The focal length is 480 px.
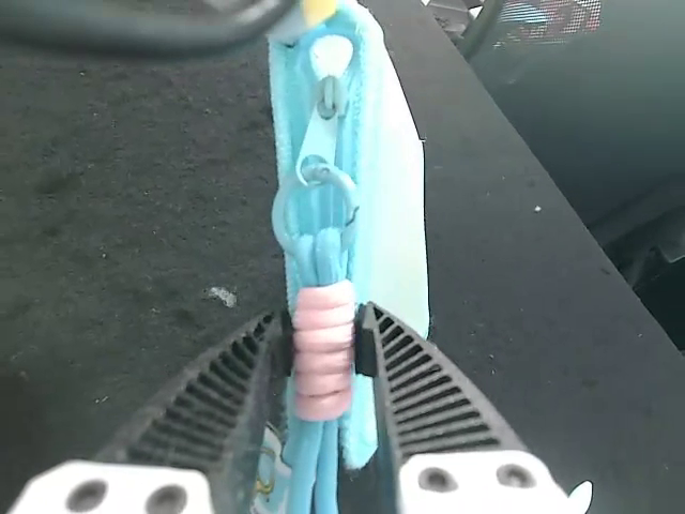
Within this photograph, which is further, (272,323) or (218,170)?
(218,170)

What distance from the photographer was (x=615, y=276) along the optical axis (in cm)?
42.1

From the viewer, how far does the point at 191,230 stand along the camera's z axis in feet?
0.94

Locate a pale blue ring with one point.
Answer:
(280, 214)

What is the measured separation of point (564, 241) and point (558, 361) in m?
0.12

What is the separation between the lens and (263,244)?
30.4cm

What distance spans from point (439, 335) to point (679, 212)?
500 mm

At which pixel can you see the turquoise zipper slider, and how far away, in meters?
(330,64), 0.129 meters

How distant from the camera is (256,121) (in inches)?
14.21

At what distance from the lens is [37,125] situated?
287mm

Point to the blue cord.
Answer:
[318, 258]

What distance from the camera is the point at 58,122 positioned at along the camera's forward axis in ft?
0.96

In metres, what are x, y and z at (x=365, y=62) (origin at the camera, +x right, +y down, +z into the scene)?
(0.008, -0.050, 0.129)

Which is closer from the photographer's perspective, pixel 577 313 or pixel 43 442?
pixel 43 442

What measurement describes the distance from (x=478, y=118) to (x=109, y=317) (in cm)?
38.7

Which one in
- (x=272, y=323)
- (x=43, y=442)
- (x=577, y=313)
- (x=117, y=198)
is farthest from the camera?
(x=577, y=313)

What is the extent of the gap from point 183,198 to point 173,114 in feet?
0.24

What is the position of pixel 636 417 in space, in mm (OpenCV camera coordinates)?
(209, 115, 339)

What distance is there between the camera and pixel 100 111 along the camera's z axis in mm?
312

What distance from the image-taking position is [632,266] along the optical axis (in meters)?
0.72
